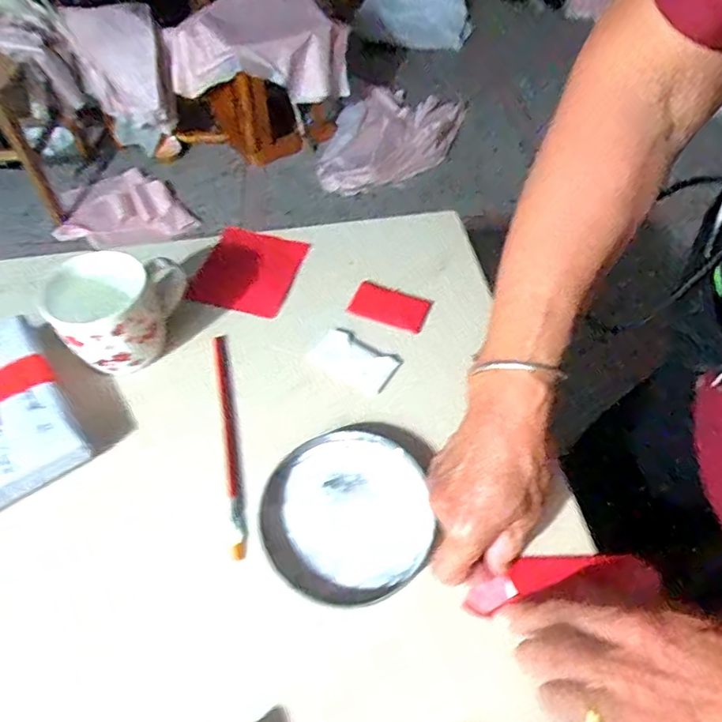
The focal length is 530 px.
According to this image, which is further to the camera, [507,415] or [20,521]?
[20,521]

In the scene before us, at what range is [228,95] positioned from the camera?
64.90 inches

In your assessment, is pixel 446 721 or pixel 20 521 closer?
pixel 446 721

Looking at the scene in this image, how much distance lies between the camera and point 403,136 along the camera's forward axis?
174.7cm

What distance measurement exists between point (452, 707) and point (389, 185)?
1541mm

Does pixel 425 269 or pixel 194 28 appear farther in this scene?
pixel 194 28

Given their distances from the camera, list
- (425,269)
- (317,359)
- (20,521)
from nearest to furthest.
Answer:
(20,521) < (317,359) < (425,269)

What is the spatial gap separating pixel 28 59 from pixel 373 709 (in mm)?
1637

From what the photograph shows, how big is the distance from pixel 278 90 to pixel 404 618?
1.801 meters

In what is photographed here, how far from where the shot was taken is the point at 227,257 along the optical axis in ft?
1.757

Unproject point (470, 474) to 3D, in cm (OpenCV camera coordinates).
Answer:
(7.0, 7.2, 33.6)

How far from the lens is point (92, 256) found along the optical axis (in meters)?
0.444

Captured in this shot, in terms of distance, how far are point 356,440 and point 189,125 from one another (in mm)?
1594

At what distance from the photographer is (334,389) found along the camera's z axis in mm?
465

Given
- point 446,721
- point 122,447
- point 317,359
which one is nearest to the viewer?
point 446,721

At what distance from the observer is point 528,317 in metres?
0.318

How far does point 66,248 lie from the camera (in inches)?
58.46

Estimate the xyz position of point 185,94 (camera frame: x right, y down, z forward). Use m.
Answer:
(-0.539, -0.818, 1.611)

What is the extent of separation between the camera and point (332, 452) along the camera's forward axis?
1.403 feet

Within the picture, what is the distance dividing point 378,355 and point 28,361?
11.81 inches

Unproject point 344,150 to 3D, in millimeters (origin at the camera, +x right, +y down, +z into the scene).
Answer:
(-54, -676, 1685)

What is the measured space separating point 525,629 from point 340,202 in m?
1.487

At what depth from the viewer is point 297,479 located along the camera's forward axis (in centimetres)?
41.6
